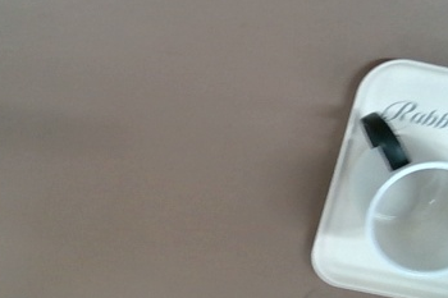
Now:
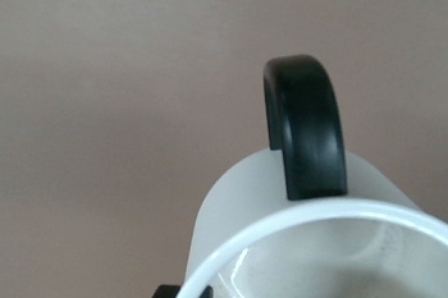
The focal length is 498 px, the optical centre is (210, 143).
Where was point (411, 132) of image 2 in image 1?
[237, 9]
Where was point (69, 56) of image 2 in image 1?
out of view
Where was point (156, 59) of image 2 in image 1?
out of view
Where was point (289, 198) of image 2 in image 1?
moved
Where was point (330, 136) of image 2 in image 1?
moved
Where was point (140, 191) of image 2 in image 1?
out of view
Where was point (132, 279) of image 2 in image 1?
out of view
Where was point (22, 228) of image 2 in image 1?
out of view
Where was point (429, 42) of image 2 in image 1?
out of view
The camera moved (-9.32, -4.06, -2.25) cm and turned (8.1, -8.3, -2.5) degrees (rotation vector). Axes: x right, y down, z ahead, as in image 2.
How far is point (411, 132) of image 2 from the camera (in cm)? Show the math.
Match in image 1: (237, 9)
Lens distortion: small
With the camera's turn undone = (237, 9) rotated by (-8.1, 8.3, 2.5) degrees = (313, 83)
Disparity in x = 313 − 411 = -98 px
Pixels from centre = 313 − 210 = 103 px
Depth = (focal length × move right − pixels from centre × move ahead) ÷ disparity = (498 × (-9.32) − 103 × (-2.25)) ÷ (-98) = (-4641.36 − (-231.75)) ÷ (-98) = -4409.61 ÷ (-98) = 45.0 cm
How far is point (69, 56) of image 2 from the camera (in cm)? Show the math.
Match in image 1: out of view, so can't triangulate
Depth ≈ 50.0 cm
